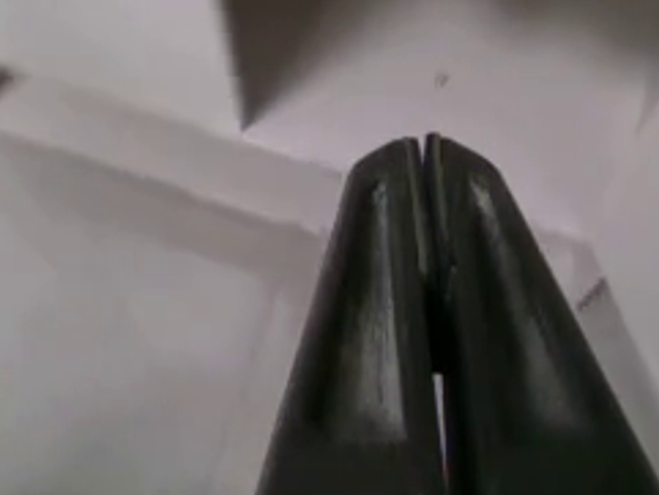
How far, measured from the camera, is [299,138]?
0.722m

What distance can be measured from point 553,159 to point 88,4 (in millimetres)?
371

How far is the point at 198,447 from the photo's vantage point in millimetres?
805

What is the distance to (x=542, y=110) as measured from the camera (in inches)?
28.76

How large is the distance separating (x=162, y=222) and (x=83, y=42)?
0.254 m

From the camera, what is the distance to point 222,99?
2.141 feet

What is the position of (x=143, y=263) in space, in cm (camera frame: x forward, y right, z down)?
(85.6, -17.4, 1.4)

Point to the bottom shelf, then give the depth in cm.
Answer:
(419, 56), 74.9 cm

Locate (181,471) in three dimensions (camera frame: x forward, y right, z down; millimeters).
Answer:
(797, -128, 194)

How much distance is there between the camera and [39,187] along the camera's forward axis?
878 millimetres

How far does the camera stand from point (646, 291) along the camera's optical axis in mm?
610

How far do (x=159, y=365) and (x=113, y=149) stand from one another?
0.682ft

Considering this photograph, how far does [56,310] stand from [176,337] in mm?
115

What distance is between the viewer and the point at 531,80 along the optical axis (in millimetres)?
739

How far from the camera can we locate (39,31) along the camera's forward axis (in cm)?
64.6

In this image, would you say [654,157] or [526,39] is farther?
[526,39]

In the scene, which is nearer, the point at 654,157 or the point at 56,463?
the point at 654,157
